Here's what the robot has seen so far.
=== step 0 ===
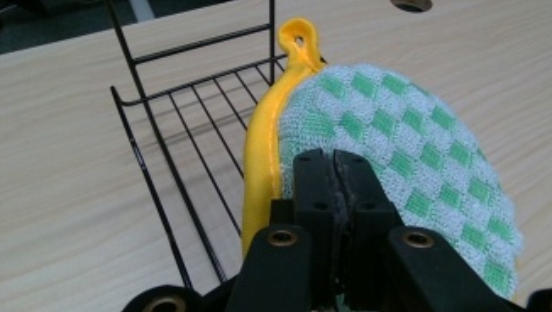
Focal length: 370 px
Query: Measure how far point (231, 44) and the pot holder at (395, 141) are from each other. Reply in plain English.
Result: The estimated distance from the pot holder at (395, 141) to point (231, 44) is 27.3 centimetres.
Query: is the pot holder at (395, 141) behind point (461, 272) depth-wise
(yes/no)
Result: yes
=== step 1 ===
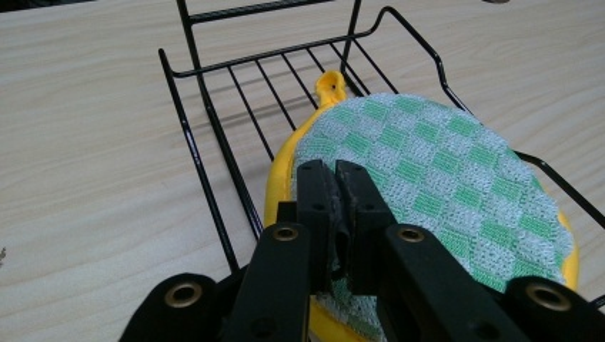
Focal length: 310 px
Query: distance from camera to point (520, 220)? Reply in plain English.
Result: The range from the camera to point (520, 220) is 11.2 centimetres.
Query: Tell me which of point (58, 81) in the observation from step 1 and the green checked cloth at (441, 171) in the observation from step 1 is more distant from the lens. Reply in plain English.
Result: Ranking point (58, 81) in the observation from step 1 and the green checked cloth at (441, 171) in the observation from step 1 by depth, the farther comes out as point (58, 81) in the observation from step 1.
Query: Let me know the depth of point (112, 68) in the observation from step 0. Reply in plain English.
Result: Relative to the camera, point (112, 68) in the observation from step 0 sits at a depth of 34.8 centimetres.
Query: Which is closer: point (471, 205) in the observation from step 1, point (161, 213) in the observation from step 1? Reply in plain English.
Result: Between point (471, 205) in the observation from step 1 and point (161, 213) in the observation from step 1, the lens is nearest to point (471, 205) in the observation from step 1.
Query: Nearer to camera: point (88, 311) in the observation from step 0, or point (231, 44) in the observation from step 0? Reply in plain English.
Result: In the comparison between point (88, 311) in the observation from step 0 and point (231, 44) in the observation from step 0, the closer to the camera is point (88, 311) in the observation from step 0.
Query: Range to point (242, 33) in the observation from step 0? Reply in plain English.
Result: The distance between the lens and point (242, 33) in the observation from step 0 is 27.7 centimetres.
